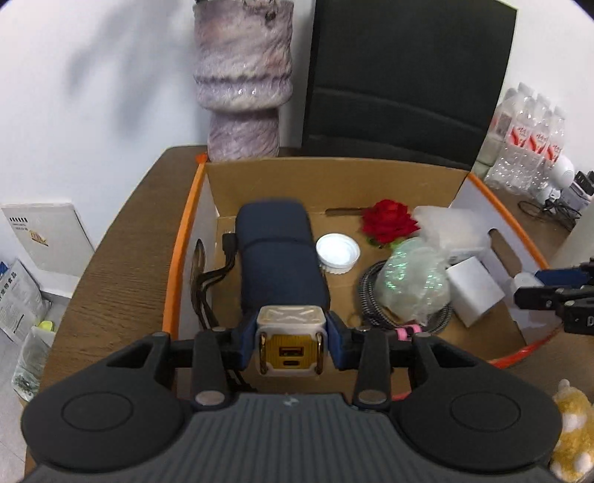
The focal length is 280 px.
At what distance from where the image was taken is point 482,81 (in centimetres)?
24.7

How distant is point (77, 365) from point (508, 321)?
16.38 inches

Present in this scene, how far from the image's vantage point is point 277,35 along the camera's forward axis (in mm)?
250

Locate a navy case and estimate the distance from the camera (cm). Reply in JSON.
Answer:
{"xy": [277, 256], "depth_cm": 22.9}

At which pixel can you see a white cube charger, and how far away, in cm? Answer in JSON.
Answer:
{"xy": [290, 339], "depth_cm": 12.5}

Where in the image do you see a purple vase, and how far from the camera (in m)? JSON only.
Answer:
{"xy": [243, 78], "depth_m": 0.272}

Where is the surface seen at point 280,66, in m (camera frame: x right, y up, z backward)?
(-0.014, 0.218, -0.281)

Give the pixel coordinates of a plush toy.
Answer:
(571,427)

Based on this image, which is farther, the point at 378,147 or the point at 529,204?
the point at 529,204

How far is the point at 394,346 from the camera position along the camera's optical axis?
9.4 cm

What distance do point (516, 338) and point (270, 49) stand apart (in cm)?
41.4

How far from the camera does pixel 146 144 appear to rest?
45.9cm

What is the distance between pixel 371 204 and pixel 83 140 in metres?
0.590

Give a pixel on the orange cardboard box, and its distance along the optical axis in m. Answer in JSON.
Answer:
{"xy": [334, 174], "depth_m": 0.287}

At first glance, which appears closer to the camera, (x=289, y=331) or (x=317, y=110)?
(x=289, y=331)

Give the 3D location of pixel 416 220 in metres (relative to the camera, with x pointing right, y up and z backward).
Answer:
(0.134, 0.030, -0.277)

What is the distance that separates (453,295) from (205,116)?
17.66 inches

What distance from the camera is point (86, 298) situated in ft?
0.705

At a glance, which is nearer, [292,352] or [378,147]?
[292,352]

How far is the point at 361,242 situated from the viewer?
0.288m

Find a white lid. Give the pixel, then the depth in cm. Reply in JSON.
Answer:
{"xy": [337, 253], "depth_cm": 25.5}

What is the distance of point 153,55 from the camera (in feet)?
1.102

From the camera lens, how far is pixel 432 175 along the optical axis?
0.299m
